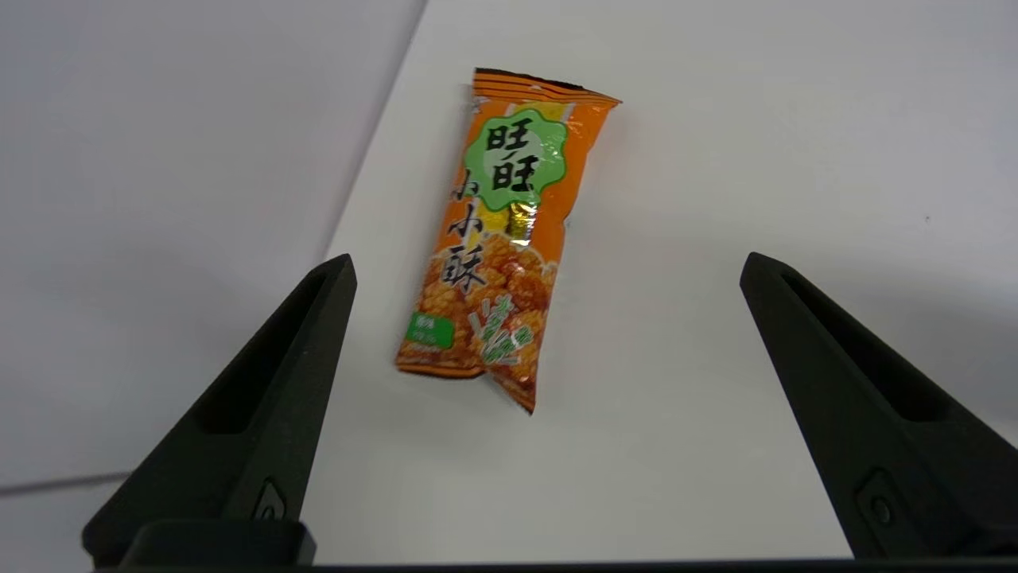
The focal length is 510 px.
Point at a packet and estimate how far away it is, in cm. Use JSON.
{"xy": [475, 329], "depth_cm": 30.0}
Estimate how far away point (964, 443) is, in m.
0.070
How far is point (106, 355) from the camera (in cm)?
43.2
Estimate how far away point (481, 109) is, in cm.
34.1
